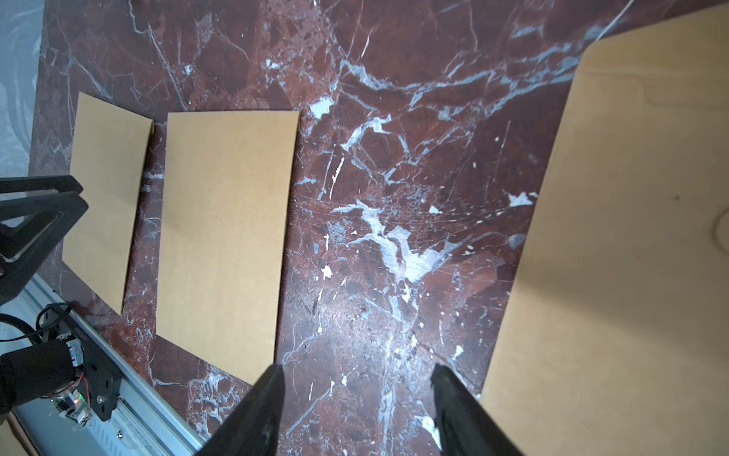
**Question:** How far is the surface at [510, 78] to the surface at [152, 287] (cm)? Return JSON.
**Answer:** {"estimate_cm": 39.6}

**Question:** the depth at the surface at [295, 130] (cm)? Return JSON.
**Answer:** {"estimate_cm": 21.4}

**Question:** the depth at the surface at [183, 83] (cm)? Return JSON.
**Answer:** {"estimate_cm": 27.4}

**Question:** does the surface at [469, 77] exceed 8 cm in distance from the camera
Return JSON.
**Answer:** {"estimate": true}

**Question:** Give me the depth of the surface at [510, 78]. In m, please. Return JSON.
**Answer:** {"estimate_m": 0.156}

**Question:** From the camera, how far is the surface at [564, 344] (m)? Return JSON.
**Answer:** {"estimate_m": 0.148}

